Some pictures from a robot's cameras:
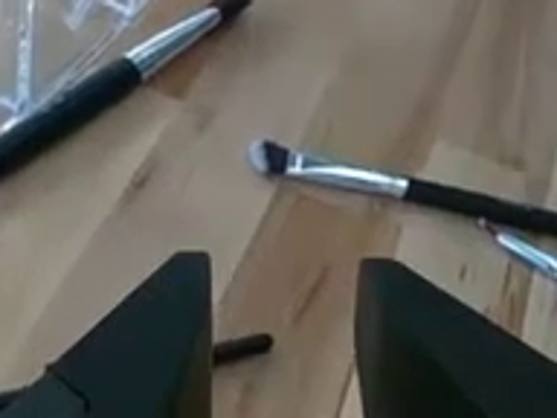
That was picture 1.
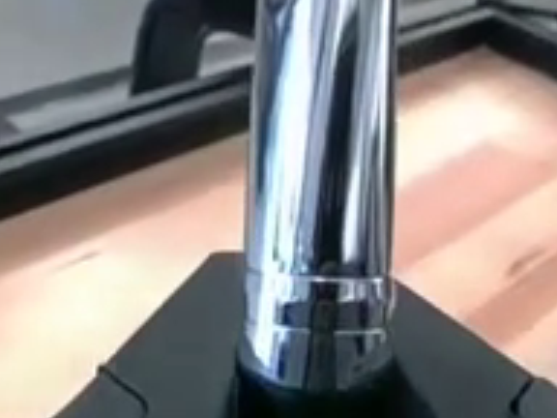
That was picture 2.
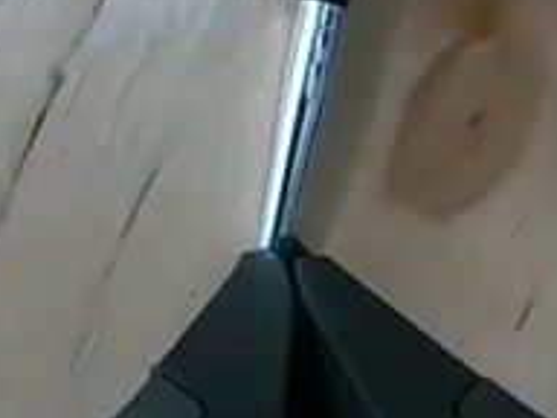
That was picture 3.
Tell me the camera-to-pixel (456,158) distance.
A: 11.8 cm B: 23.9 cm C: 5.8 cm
A
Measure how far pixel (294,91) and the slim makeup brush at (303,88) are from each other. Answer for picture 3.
0.1 cm
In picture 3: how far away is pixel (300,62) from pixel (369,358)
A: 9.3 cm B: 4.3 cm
B
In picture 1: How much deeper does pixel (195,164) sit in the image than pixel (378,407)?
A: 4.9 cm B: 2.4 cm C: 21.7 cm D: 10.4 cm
C
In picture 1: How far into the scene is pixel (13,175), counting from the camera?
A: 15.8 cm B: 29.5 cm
B
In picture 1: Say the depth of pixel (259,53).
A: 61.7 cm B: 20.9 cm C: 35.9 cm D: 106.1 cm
C
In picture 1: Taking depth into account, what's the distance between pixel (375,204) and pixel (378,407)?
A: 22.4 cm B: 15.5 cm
A
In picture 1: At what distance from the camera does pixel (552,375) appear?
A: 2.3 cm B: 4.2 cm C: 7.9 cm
C
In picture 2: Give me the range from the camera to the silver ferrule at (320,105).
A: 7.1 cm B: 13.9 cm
A
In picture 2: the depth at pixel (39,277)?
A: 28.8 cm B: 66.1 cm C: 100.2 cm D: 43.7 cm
A
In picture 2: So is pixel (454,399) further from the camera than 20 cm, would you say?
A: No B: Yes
A
